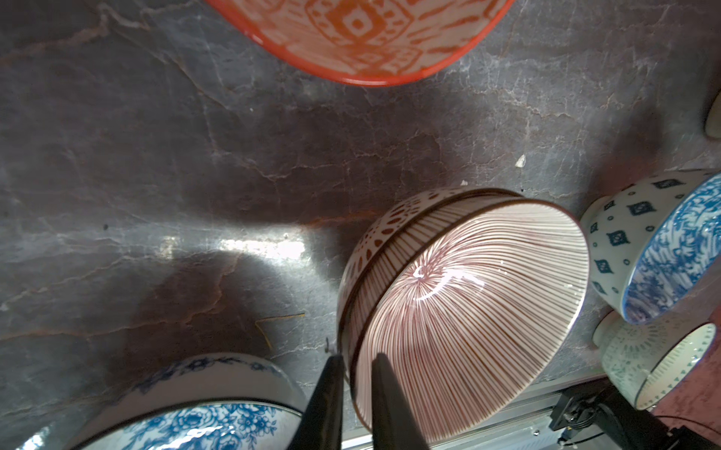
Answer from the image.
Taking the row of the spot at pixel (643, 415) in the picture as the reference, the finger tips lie above it.
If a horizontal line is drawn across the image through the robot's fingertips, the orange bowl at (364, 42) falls above it.
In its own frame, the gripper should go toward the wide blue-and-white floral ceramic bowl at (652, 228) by 19 cm to the right and 1 cm up.
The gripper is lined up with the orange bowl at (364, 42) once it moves 0 cm to the right and 10 cm up.
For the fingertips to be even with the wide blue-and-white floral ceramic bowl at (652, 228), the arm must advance 8 cm.
